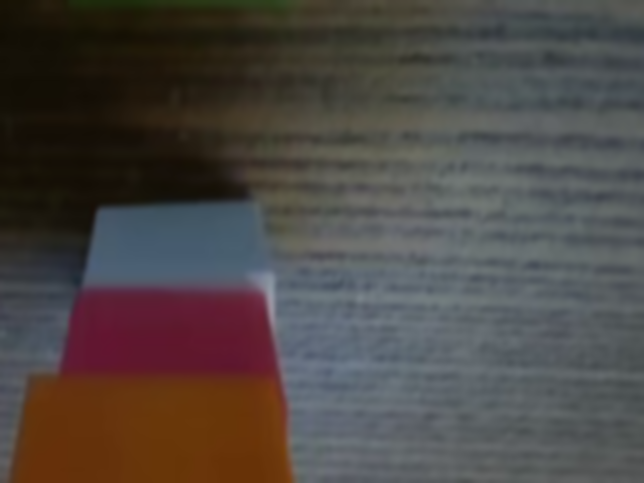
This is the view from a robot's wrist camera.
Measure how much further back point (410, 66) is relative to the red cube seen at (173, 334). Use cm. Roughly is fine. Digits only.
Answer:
3
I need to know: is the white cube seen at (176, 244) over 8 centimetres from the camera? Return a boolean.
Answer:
true
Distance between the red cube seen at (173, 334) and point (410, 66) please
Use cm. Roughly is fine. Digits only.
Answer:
6
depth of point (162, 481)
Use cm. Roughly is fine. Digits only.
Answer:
8
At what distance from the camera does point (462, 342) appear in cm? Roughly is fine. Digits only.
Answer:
16
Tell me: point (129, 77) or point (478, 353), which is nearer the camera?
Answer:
point (129, 77)
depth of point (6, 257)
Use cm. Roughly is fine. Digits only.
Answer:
14
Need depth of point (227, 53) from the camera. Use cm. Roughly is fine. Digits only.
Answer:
13
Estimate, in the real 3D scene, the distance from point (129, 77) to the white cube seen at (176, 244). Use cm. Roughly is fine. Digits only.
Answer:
3
